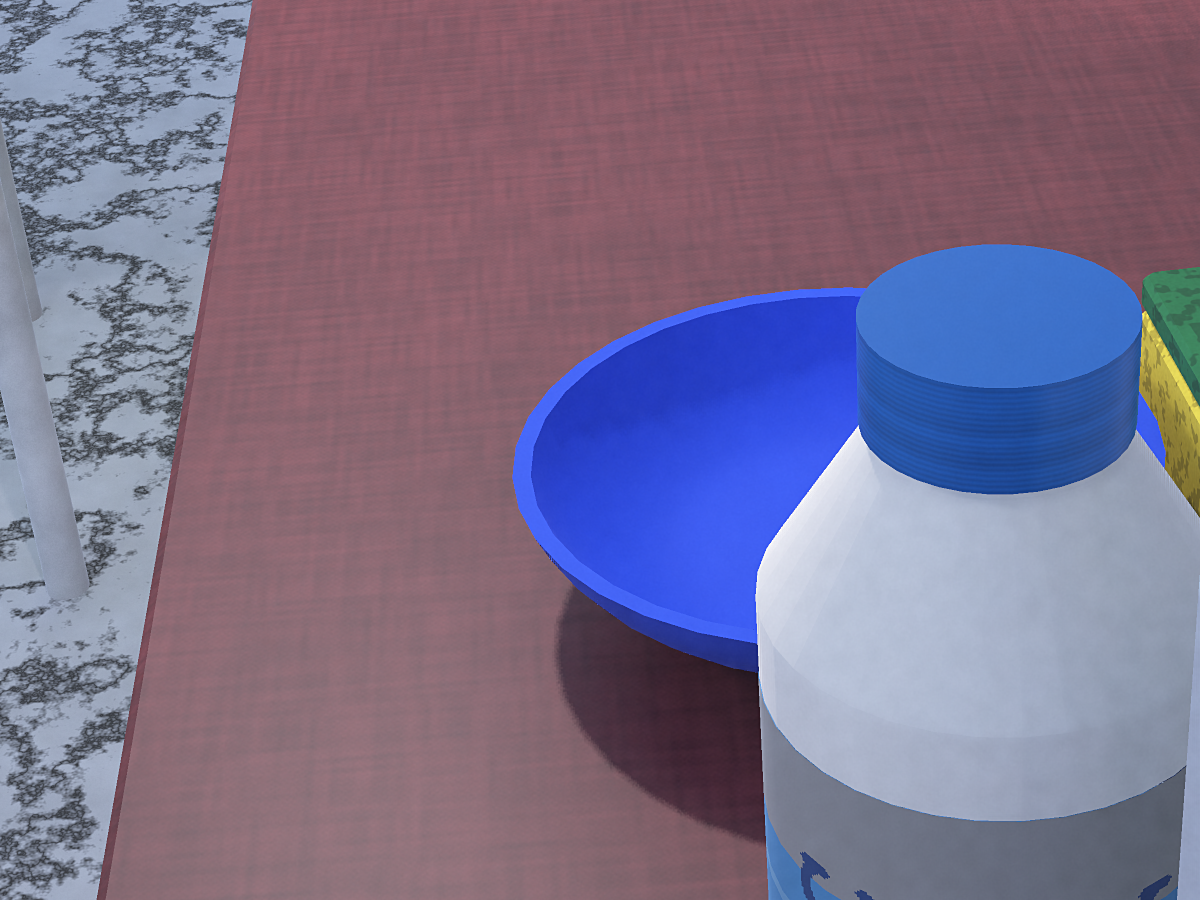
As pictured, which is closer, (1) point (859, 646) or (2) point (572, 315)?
(1) point (859, 646)

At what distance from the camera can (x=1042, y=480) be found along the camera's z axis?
0.268 meters

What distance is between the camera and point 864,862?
0.945 ft

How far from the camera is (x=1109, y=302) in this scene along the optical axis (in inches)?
10.79

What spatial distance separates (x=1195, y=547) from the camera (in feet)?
0.928

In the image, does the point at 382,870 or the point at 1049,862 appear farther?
the point at 382,870

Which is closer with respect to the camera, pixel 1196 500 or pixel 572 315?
pixel 1196 500

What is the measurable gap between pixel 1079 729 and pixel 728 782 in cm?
12.6

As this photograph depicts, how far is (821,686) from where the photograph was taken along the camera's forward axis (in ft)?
0.918

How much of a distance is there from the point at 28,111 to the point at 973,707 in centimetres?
215.7

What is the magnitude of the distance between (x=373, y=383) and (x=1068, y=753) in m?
0.246

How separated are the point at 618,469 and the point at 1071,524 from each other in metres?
0.181

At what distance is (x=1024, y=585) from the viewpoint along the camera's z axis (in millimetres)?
270

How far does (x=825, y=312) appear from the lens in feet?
1.521

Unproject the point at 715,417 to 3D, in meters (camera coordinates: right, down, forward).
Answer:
(0.020, -0.006, 0.459)

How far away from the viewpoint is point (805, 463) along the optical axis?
1.493 ft

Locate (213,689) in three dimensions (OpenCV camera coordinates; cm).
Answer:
(-6.3, 3.9, 41.9)

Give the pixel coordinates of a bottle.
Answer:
(983, 605)
